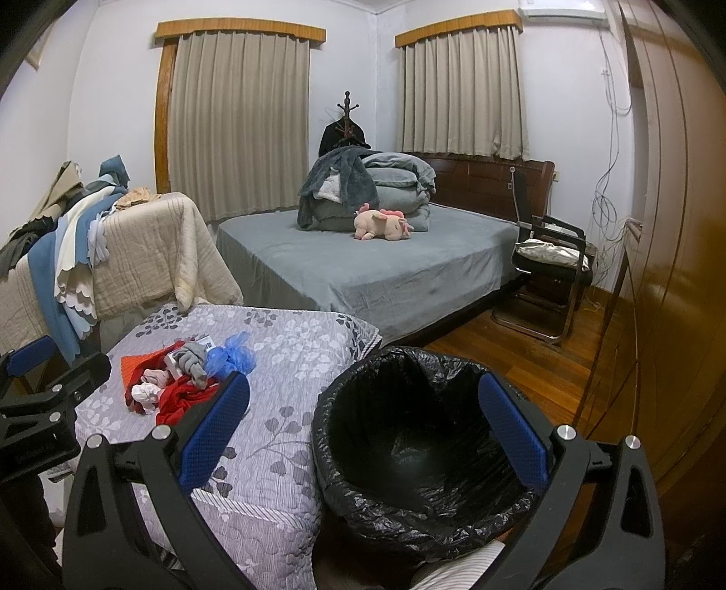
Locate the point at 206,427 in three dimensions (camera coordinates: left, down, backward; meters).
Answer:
(0.055, 0.045, -0.079)

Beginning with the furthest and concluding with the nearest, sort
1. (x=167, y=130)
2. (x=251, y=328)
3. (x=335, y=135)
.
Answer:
(x=335, y=135) → (x=167, y=130) → (x=251, y=328)

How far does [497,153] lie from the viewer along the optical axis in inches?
80.11

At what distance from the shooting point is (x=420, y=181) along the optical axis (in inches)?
58.87

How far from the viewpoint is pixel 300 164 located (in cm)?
266.0

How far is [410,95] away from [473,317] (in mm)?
2485

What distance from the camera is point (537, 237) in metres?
1.490

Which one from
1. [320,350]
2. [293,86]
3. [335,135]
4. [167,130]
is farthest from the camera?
[335,135]

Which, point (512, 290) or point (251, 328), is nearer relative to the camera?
point (251, 328)

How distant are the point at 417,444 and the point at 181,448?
1.620ft

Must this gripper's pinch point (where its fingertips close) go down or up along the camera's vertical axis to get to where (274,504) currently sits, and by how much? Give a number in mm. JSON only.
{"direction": "down", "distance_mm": 203}

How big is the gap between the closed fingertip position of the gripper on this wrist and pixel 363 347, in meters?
0.521

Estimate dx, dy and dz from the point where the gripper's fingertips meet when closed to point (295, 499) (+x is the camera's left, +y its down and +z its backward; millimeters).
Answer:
(83, 203, -129)

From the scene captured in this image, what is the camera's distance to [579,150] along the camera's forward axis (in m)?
1.486

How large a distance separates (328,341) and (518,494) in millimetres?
432

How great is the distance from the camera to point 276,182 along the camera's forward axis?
2.585 meters

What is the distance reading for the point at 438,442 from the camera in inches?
18.15

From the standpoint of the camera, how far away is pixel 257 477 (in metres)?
0.275

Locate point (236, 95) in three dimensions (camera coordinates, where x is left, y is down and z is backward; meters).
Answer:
(1.216, -1.909, -1.911)

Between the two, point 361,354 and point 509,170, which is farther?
point 509,170

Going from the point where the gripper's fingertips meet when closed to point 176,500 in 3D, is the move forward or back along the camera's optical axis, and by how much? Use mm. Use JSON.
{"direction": "back", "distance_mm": 86}

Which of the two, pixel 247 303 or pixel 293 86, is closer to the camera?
pixel 247 303

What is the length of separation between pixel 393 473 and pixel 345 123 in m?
3.168

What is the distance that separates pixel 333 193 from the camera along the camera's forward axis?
1.529 meters

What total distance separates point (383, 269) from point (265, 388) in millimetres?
707

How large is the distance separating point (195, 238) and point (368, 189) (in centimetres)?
109.4

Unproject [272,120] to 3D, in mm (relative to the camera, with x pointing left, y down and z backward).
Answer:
(921, -1771, -2266)
